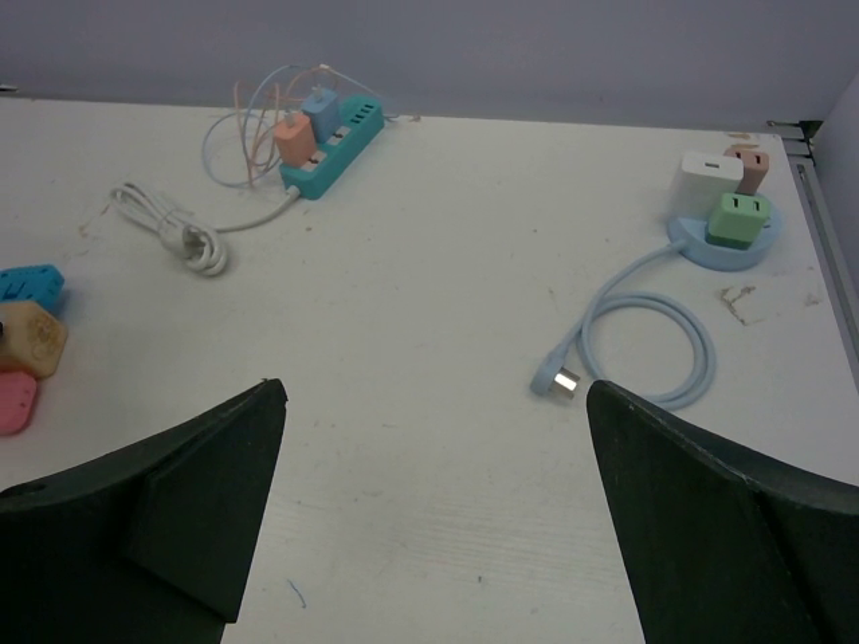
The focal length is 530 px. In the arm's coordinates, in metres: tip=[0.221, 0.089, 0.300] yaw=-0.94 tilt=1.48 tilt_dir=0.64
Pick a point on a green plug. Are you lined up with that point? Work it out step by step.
Green plug: at (738, 218)
Spot straight below the gripper: (463, 578)
Error right in the picture ≈ 0.256 m
Error up in the picture ≈ 0.283 m
Picture right, in the arm's axes = (cos(yaw), sin(yaw)) = (cos(-0.94), sin(-0.94)) = (0.590, -0.808)
Picture up, in the arm's axes = (-sin(yaw), cos(yaw)) = (0.808, 0.590)
Move = error right × picture right + error up × picture up = 0.256 × (0.590, -0.808) + 0.283 × (0.808, 0.590) = (0.380, -0.040) m
Goal = tip + move = (0.221, 0.089) + (0.380, -0.040) = (0.601, 0.049) m
Length of the move = √(0.380² + (-0.040)²) = 0.382 m
Lined up (within 0.02 m)? 0.382 ≥ 0.02, so no
